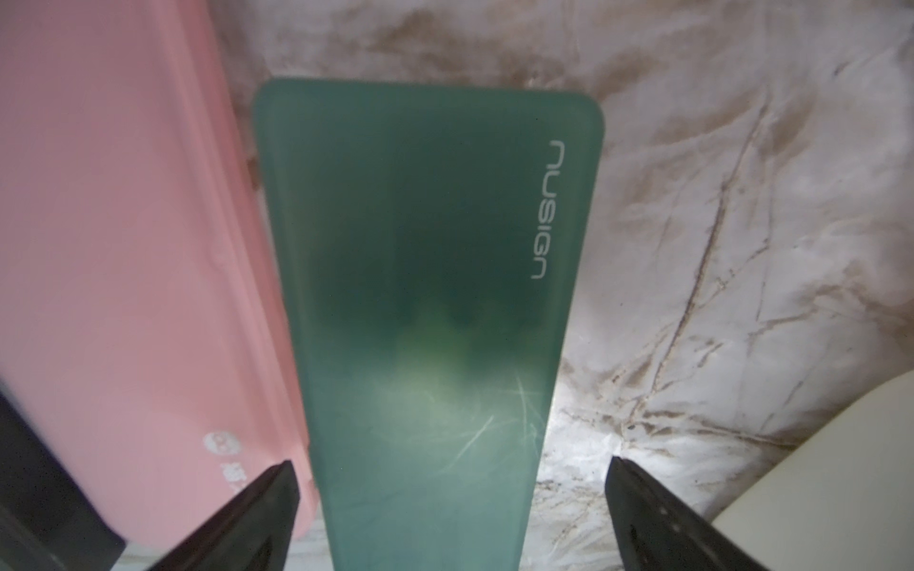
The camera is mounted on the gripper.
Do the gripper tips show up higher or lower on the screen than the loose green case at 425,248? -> Lower
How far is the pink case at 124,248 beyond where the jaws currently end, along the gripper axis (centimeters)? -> 0.9cm
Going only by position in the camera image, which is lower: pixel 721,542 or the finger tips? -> Pixel 721,542
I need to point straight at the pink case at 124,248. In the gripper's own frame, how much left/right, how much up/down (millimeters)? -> 76mm to the left, then 64mm up
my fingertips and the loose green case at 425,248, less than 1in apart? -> No
